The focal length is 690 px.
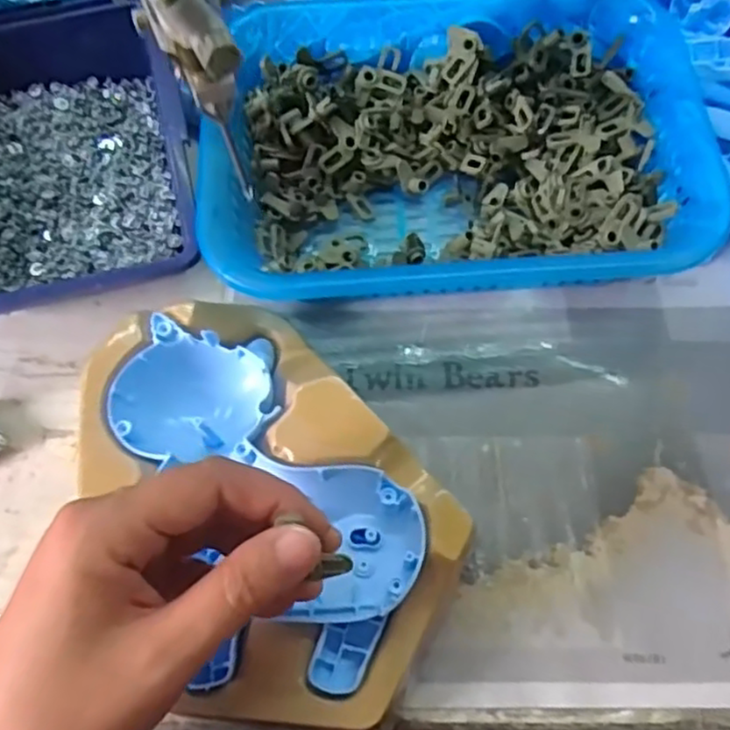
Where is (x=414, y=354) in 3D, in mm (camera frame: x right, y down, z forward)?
(26, -6, 368)

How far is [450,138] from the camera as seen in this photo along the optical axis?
15.61 inches

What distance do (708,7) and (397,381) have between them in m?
0.279

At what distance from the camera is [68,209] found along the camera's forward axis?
15.17 inches

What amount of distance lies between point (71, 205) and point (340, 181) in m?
0.151

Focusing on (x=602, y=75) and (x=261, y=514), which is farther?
(x=602, y=75)

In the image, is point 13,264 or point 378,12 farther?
point 378,12

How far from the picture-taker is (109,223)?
377 mm

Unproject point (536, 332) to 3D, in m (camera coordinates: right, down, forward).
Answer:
(0.093, -0.018, 0.373)

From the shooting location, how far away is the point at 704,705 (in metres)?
0.301

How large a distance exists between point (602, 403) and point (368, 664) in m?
0.173

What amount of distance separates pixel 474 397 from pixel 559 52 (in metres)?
0.203

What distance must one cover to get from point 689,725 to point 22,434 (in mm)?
340

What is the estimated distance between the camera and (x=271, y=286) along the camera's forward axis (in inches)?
13.22

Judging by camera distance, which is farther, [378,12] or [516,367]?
[378,12]

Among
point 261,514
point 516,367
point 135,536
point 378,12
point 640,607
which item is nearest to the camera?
point 135,536

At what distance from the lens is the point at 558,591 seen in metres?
0.322

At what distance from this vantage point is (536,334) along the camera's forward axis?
0.372 metres

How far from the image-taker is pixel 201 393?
0.335 metres

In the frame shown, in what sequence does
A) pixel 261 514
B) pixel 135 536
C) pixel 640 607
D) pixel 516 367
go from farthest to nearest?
1. pixel 516 367
2. pixel 640 607
3. pixel 261 514
4. pixel 135 536

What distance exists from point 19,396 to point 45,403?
1.6 cm

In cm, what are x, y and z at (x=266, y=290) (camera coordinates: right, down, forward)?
(-4.7, -3.6, 33.4)

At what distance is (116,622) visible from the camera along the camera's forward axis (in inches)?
8.06
